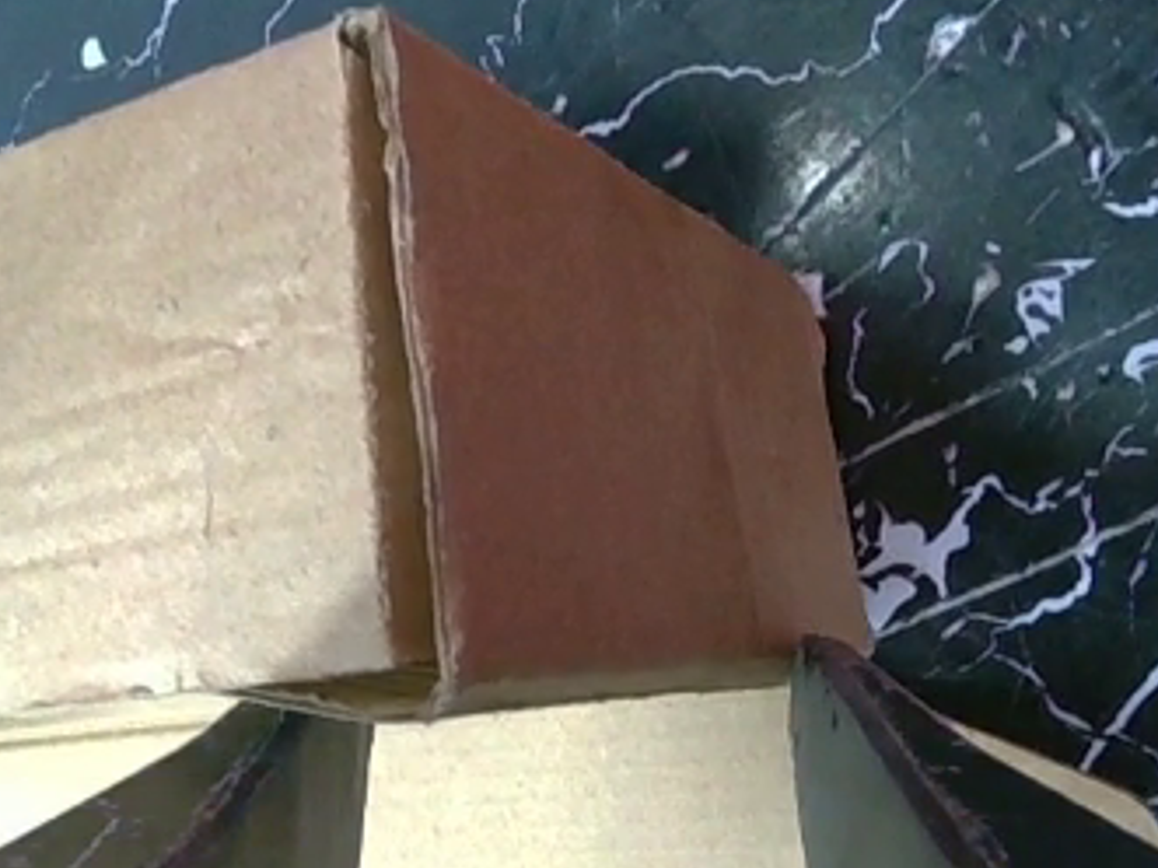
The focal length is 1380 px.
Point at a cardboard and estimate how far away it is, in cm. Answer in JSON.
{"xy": [302, 379], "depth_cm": 10.4}
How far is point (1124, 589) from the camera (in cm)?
16.4
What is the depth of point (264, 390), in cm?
10.5
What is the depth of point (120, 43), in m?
0.23
